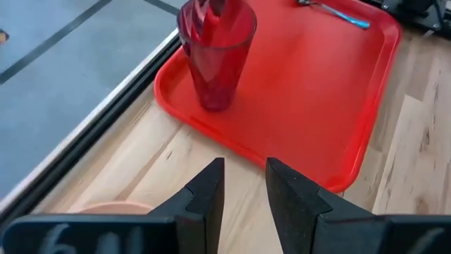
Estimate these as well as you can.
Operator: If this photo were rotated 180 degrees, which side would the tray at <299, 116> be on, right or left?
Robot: Left
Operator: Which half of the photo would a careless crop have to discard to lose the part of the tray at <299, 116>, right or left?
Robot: Right
